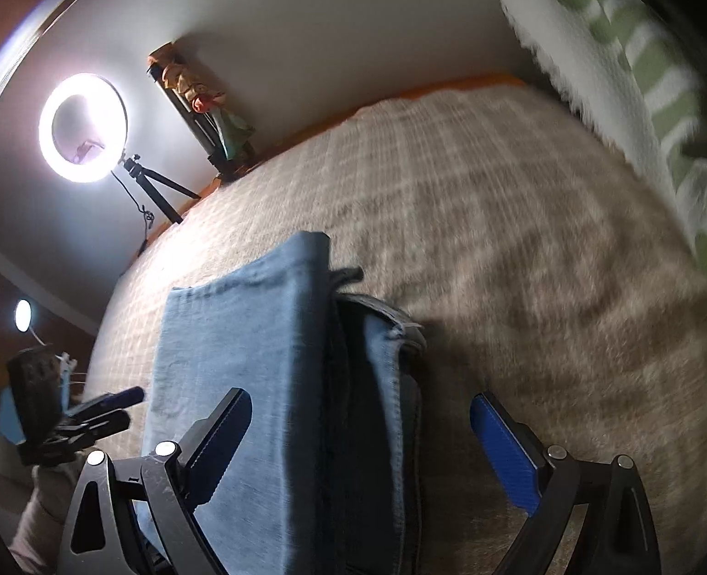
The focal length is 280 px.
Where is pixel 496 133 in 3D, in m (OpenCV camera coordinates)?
(0.152, -0.169, 0.243)

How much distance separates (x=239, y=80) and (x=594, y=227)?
553mm

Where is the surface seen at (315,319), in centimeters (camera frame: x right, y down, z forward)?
(-2.0, 1.6, 14.6)

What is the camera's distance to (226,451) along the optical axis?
0.078 meters

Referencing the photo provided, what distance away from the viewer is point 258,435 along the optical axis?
0.131 m

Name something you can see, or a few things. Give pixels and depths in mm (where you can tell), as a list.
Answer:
- small lamp (22, 315)
- tripod (151, 193): 485 mm

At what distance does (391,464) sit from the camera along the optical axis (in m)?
0.111

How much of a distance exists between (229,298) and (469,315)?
0.545 feet

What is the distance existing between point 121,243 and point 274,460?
917mm

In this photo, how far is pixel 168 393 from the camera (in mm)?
203

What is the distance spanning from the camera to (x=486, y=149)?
23.5 cm

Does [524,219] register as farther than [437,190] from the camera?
No

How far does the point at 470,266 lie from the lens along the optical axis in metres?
0.179

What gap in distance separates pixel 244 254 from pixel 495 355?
0.279 meters

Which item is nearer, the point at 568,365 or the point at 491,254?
the point at 568,365

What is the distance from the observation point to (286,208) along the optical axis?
1.052 ft

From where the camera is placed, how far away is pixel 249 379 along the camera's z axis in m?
0.154

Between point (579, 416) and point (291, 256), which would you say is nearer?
point (579, 416)
